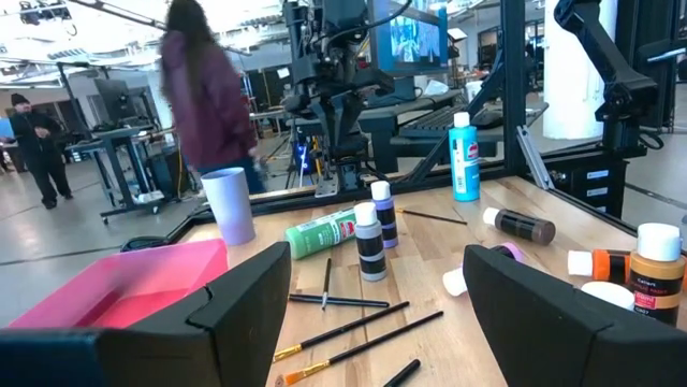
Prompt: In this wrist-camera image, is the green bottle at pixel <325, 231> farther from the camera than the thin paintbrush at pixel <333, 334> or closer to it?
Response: farther

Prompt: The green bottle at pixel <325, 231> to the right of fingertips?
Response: no

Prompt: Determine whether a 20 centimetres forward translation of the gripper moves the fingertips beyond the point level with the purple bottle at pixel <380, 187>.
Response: no

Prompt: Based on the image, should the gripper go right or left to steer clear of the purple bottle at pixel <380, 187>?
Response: left

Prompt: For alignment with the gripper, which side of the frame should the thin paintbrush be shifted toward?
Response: right

